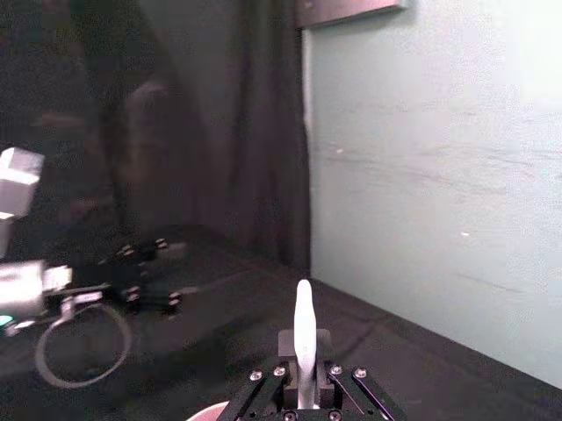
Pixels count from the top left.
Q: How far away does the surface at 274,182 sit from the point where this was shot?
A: Around 94.0 centimeters.
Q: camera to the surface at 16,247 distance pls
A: Close to 70.5 centimeters.
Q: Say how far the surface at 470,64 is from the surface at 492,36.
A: approx 5.2 centimeters
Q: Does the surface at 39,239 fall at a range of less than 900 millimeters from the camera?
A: Yes.
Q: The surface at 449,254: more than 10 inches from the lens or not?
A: Yes.
